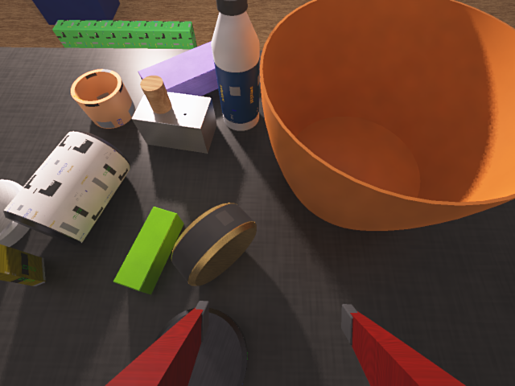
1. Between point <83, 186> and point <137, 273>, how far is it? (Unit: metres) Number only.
0.11
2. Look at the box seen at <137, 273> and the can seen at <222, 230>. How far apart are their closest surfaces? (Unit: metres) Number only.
0.02
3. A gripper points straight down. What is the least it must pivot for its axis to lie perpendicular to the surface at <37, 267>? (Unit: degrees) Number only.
90
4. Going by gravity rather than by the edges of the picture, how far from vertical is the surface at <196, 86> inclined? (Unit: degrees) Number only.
0
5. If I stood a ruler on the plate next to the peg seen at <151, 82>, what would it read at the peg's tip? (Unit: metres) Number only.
0.04
